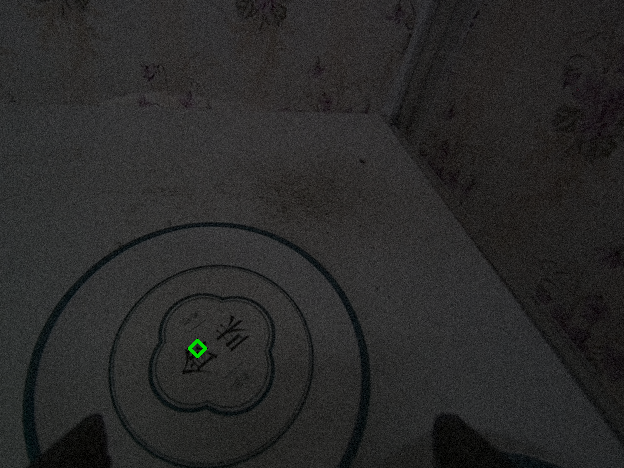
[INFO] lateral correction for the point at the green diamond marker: left
